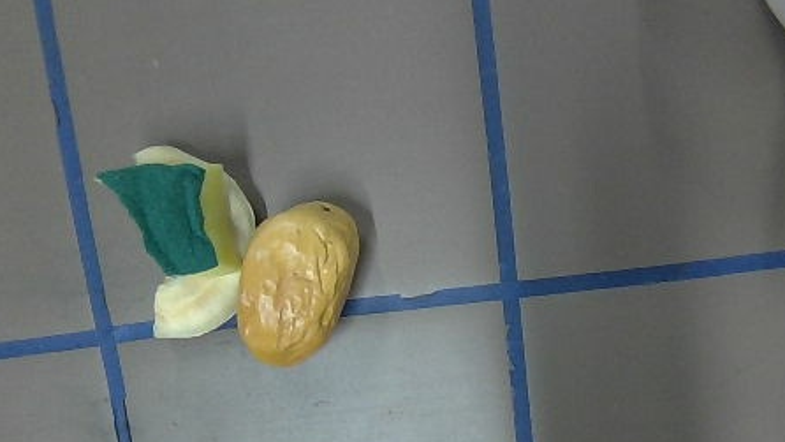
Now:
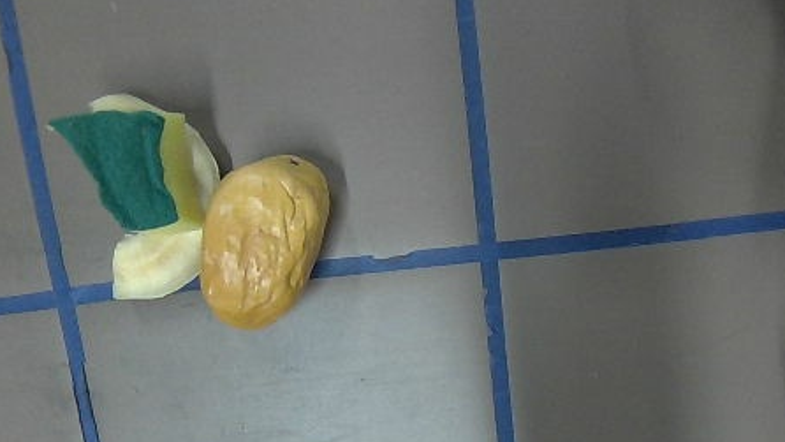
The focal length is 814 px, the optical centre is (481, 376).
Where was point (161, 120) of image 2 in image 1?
[201, 172]
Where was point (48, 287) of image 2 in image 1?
[91, 327]
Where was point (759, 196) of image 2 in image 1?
[770, 235]
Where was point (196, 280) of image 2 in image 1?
[232, 320]
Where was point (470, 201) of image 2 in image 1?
[493, 242]
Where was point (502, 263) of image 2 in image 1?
[523, 301]
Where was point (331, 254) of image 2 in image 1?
[361, 293]
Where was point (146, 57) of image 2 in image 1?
[186, 109]
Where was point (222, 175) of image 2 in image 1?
[258, 221]
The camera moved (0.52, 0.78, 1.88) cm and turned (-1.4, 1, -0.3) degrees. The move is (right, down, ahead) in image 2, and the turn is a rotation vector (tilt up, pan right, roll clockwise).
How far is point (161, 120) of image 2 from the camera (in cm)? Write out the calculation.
Same point in image 1: (201, 172)
Lens distortion: small
Corrected for the turn = (201, 172) rotated by (1.4, -1, 0.3) degrees = (184, 148)
Parallax in y = 148 - 120 = 28 px
Pixels from centre = 148 - 376 = -228 px
Depth = (focal length · move down - pixels from centre · move ahead) / parallax = (814 · 0.78 - (-228) · 1.88) / 28 = (634.92 - (-428.64)) / 28 = 1063.56 / 28 = 38.0 cm
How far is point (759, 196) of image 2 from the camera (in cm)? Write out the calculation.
Same point in image 1: (770, 235)
Lens distortion: small
Corrected for the turn = (770, 235) rotated by (1.4, -1, 0.3) degrees = (756, 217)
Parallax in y = 217 - 196 = 21 px
Pixels from centre = 217 - 376 = -159 px
Depth = (focal length · move down - pixels from centre · move ahead) / parallax = (814 · 0.78 - (-159) · 1.88) / 21 = (634.92 - (-298.92)) / 21 = 933.84 / 21 = 44.5 cm
